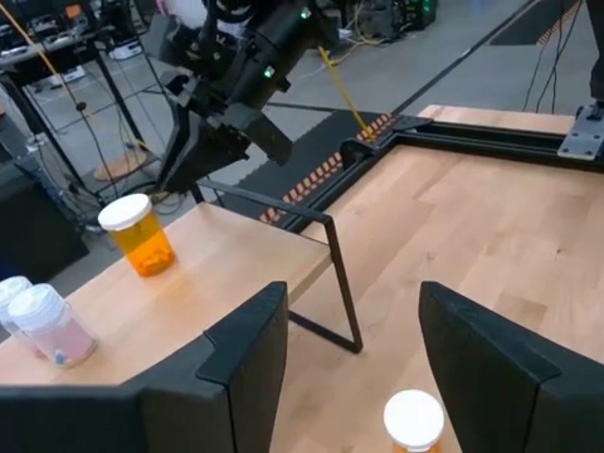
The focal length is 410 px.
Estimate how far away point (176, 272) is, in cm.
37.6
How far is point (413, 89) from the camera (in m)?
3.202
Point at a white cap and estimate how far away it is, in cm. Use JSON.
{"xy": [128, 209], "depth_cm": 35.0}
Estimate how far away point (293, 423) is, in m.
0.391
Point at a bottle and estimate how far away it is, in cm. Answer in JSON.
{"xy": [42, 313], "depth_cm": 28.1}
